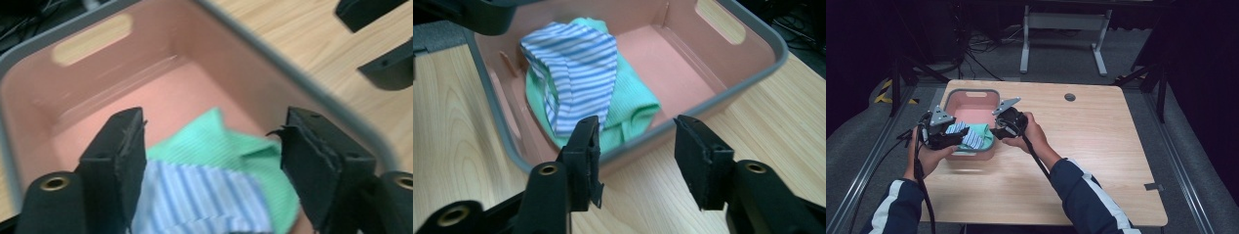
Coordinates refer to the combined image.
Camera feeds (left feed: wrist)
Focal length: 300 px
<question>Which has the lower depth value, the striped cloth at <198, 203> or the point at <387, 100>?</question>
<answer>The striped cloth at <198, 203> is the nearer one.</answer>
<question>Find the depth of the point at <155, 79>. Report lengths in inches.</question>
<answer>13 in or so.</answer>
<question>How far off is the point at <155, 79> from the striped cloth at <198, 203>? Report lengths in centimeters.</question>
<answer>I'd say 16 cm.</answer>
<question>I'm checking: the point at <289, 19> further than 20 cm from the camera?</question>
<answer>Yes</answer>
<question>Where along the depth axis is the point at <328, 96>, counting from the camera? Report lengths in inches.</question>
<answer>Around 8 in.</answer>
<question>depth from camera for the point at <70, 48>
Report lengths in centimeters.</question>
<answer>The camera is 30 cm from the point at <70, 48>.</answer>
